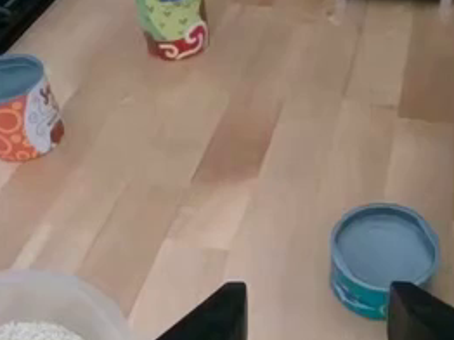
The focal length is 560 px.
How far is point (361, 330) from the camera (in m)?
0.332
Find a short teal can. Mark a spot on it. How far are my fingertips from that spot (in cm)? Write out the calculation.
Where the fingertips would meet: at (315, 302), depth ≈ 11.0 cm
Short teal can: at (383, 236), depth ≈ 34.2 cm
Forward = object depth − fingertip depth = 34.2 − 11.0 = 23.2 cm
Right of the fingertips ≈ 6.3 cm
Down from the fingertips ≈ 0.1 cm
Straight-line distance = √(forward² + right² + down²) = √(23.2² + 6.3² + 0.1²) = 24.0 cm
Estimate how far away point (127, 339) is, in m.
0.292
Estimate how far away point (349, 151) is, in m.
0.433
